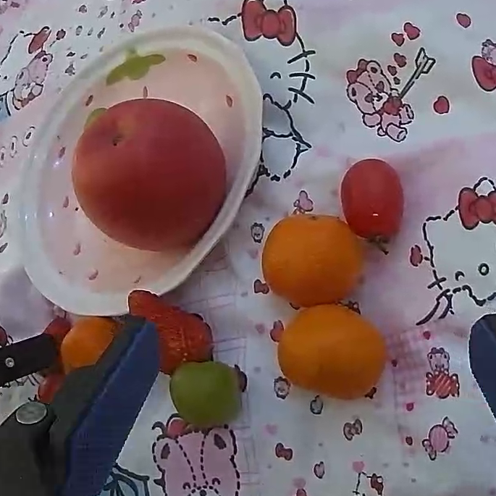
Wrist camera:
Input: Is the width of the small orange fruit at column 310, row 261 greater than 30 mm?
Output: yes
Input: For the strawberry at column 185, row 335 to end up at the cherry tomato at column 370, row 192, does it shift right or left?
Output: right
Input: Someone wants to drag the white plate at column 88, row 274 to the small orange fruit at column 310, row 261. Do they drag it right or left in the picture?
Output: right
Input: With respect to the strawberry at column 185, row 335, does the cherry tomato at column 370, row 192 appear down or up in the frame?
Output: up
